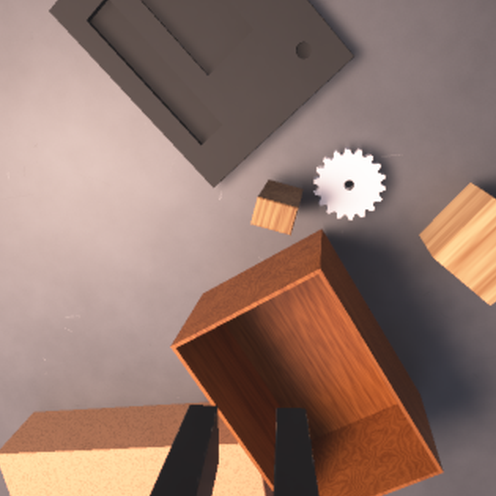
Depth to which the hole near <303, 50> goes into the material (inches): 0.2 in
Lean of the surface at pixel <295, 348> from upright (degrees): 90 degrees
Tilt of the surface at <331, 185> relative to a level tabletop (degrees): 0 degrees
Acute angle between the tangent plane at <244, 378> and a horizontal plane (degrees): 90 degrees
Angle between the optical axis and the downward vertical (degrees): 20 degrees
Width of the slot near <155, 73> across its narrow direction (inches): 0.9 in
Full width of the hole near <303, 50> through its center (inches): 0.4 in
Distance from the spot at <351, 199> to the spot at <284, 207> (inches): 2.7 in
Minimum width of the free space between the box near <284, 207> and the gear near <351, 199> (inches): 0.3 in
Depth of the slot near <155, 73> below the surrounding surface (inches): 0.2 in
